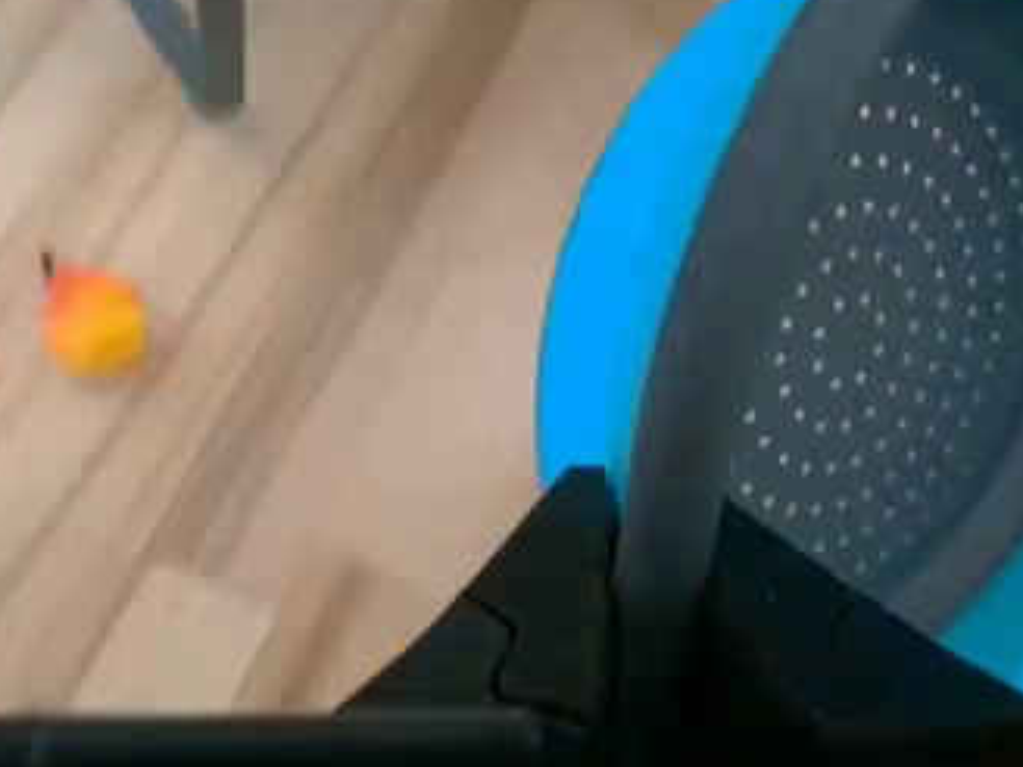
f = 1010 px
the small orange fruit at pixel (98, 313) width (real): 2.7 cm.
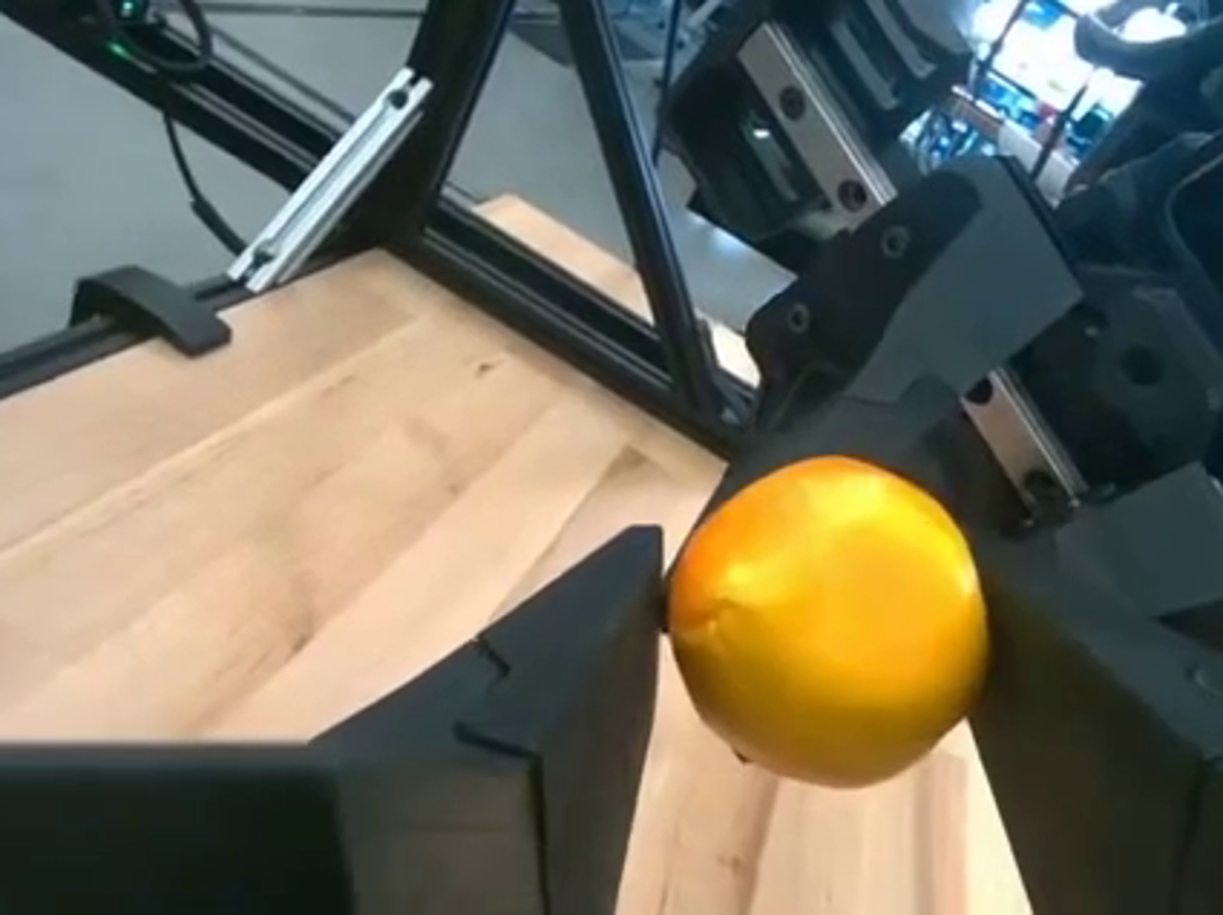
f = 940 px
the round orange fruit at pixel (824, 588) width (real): 3.2 cm.
